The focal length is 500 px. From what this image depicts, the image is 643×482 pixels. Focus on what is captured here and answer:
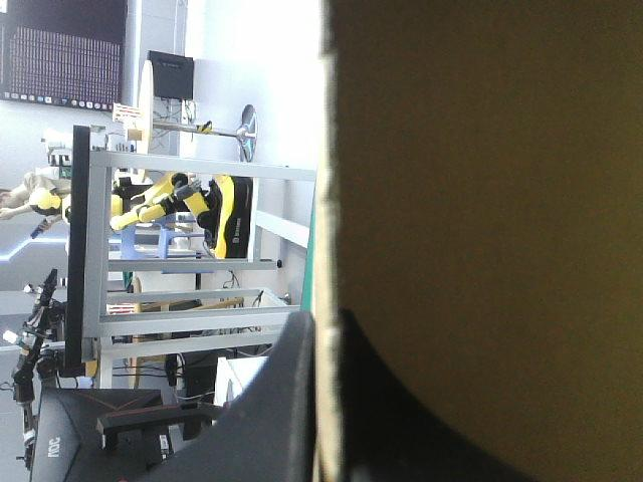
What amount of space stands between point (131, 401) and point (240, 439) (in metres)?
1.894

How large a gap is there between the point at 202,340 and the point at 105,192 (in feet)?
2.962

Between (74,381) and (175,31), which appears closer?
(74,381)

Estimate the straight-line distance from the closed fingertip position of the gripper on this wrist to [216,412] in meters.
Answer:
1.707

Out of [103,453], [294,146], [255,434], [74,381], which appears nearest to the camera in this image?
[255,434]

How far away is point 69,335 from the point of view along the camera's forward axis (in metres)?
1.684

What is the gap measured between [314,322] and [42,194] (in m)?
3.503

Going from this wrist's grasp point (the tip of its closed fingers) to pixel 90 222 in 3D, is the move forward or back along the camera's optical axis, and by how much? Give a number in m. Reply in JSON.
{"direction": "forward", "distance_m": 1.529}

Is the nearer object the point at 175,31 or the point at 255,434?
the point at 255,434

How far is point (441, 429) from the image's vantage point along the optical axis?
0.229 ft

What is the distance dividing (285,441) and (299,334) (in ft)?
0.113

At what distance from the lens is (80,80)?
5143mm

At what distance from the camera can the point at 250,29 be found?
3.820 m

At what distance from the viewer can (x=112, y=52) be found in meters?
5.220

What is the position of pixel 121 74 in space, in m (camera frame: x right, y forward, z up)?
(-2.063, 5.254, 1.486)

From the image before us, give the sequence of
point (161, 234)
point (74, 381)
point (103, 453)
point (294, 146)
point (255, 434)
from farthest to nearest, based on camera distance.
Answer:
point (161, 234) > point (294, 146) > point (74, 381) > point (103, 453) > point (255, 434)

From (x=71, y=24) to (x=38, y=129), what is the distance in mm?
1099

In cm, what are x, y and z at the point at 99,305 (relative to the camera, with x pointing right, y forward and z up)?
(-75.9, 174.6, -31.3)

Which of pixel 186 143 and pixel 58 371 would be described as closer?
pixel 58 371

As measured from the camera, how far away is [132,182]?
354.6cm

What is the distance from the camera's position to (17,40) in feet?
15.954

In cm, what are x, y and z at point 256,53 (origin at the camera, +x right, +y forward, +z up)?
(-45.0, 366.6, 119.7)

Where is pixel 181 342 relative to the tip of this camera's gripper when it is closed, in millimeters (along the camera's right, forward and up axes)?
(-599, 2064, -524)

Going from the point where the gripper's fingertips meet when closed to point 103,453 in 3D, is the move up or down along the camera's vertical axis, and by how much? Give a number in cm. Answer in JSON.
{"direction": "down", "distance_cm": 67.1}

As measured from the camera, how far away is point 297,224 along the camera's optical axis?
3.071 metres

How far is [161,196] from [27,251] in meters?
2.068

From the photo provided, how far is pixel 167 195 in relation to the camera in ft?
11.414
